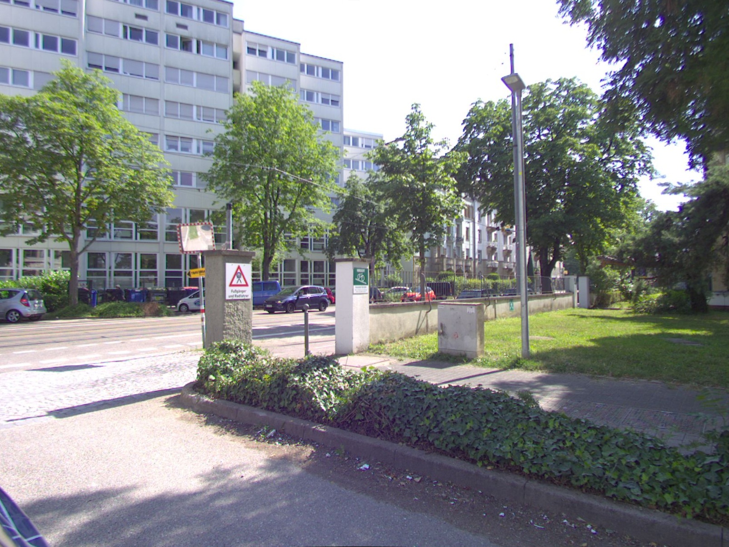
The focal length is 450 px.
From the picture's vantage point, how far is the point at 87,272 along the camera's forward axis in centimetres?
3423

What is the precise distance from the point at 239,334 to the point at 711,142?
34.4 feet

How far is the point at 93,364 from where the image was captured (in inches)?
378

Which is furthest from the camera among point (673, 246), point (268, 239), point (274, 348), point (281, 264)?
point (281, 264)

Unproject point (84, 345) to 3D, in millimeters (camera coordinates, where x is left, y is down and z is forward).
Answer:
(7647, 1903, 12296)

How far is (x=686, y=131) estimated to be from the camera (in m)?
4.85

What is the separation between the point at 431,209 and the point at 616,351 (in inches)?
521

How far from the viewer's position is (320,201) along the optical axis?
3300cm

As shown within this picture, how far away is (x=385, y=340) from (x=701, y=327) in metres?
9.03

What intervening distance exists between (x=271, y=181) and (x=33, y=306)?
15.3 metres

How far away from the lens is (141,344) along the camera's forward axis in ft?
41.0

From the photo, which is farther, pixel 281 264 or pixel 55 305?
pixel 281 264

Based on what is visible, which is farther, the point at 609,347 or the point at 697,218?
the point at 697,218

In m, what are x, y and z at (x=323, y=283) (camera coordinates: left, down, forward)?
(4.39, 1.00, 48.66)

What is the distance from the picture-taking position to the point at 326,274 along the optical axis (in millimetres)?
48808

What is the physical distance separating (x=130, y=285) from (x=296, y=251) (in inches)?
523

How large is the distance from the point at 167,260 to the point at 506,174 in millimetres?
29657

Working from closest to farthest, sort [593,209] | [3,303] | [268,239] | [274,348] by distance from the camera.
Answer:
[274,348], [3,303], [593,209], [268,239]

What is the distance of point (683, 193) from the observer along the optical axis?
17.3 m

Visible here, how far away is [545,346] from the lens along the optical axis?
8.96 m

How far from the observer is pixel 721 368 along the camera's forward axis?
21.3 feet

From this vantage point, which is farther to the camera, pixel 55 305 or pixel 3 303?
pixel 55 305

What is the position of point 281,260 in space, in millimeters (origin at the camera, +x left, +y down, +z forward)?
(8261, -1263, 44870)
